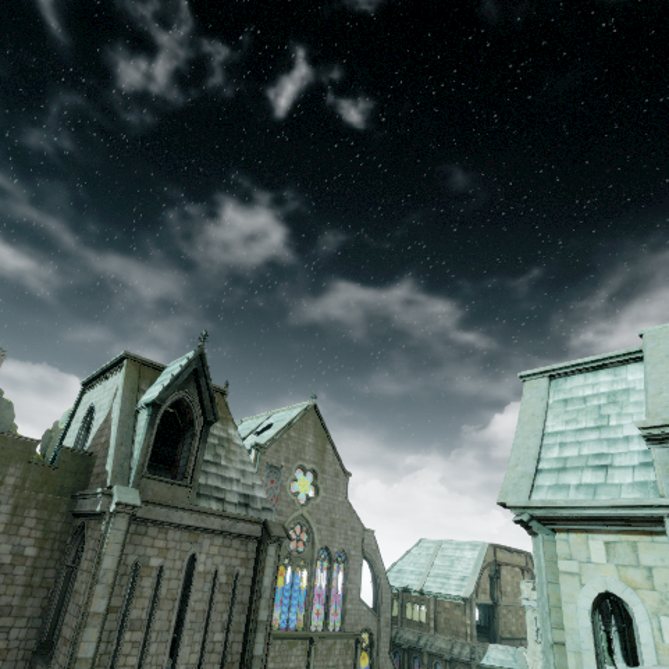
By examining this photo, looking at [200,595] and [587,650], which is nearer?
[587,650]

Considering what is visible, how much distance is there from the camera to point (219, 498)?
17.6m

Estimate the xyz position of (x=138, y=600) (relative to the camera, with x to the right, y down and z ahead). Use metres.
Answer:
(-6.85, 9.29, 14.25)

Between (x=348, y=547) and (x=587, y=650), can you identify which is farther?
(x=348, y=547)

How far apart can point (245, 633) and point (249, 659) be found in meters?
0.90

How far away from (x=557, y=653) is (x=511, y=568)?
1998 inches

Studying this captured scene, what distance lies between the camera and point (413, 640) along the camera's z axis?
154ft

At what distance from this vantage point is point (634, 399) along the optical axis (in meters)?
12.0

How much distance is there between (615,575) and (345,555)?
3601 cm

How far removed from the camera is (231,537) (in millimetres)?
17434

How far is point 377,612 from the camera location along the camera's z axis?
138 feet

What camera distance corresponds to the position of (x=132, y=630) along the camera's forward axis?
545 inches

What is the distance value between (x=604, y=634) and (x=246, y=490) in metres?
13.2

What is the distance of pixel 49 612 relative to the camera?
575 inches

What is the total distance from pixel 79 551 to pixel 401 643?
4436 centimetres

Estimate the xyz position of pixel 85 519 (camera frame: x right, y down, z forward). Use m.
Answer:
(-9.38, 7.00, 15.45)

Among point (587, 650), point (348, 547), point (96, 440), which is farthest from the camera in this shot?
point (348, 547)

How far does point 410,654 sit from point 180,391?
45.3m

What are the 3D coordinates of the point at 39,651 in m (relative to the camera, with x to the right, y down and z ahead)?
(-10.30, 11.11, 13.86)

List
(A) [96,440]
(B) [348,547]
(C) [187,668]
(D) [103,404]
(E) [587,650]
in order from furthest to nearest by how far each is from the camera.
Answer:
(B) [348,547], (D) [103,404], (A) [96,440], (C) [187,668], (E) [587,650]

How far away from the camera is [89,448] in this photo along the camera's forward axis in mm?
18268

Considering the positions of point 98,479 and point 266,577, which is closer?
point 98,479

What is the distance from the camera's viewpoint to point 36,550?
15241mm
